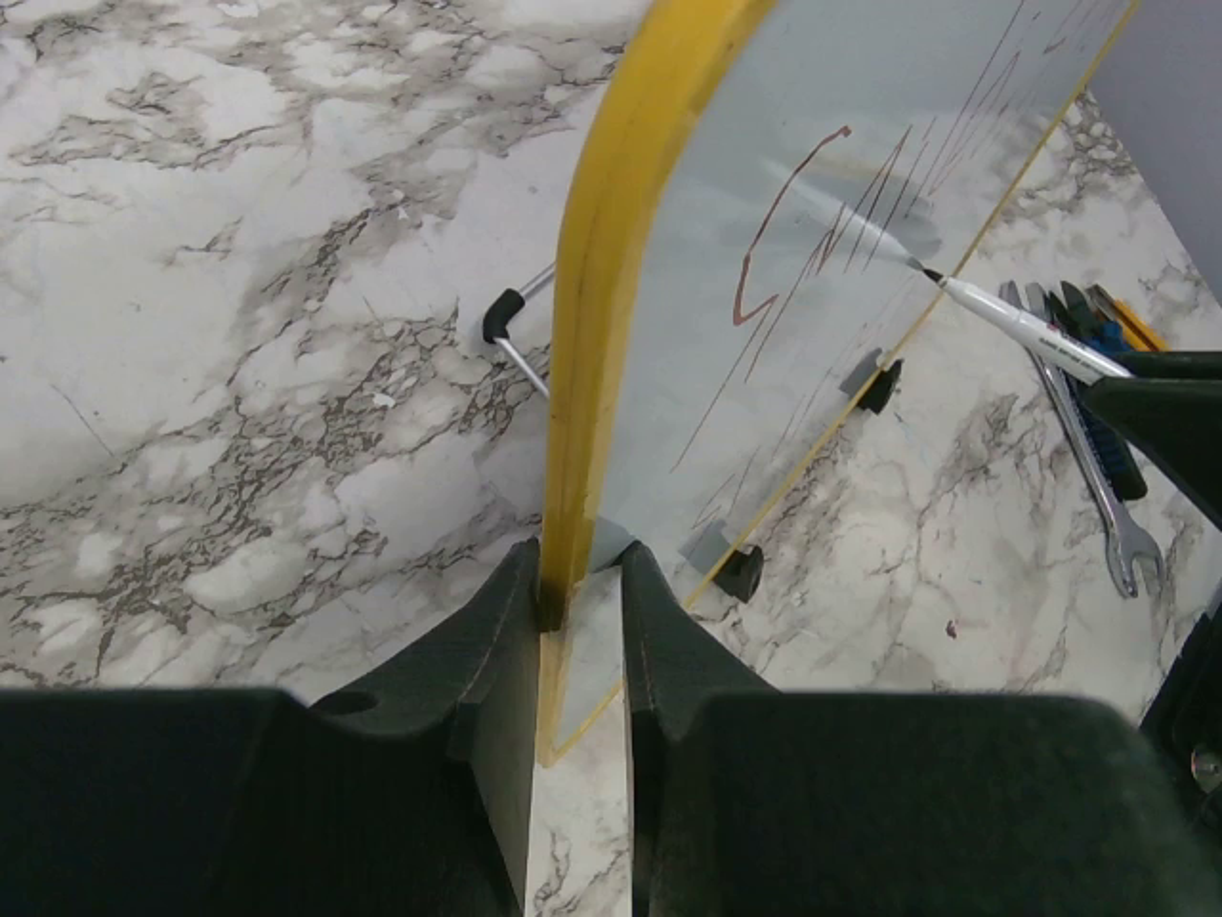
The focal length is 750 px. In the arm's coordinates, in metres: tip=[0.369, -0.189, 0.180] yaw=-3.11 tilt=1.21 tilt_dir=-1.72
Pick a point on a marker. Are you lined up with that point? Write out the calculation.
Marker: at (1037, 335)
Spot straight below the gripper: (583, 562)
Gap right in the image: about 0.173 m
Gap up in the image: about 0.093 m
Image right, in the arm's axes = (cos(yaw), sin(yaw)) = (cos(-3.11), sin(-3.11)) = (-1.000, -0.032)
Image up, in the arm's axes = (-sin(yaw), cos(yaw)) = (0.032, -1.000)
Move = gap right * image right + gap up * image up = 0.173 * (-1.000, -0.032) + 0.093 * (0.032, -1.000) = (-0.170, -0.099) m
New position = tip + move = (0.369, -0.189) + (-0.170, -0.099) = (0.199, -0.288) m
Length of the move = sqrt((-0.170)^2 + (-0.099)^2) = 0.197 m
Lined up (within 0.02 m)? 0.197 >= 0.02, so no
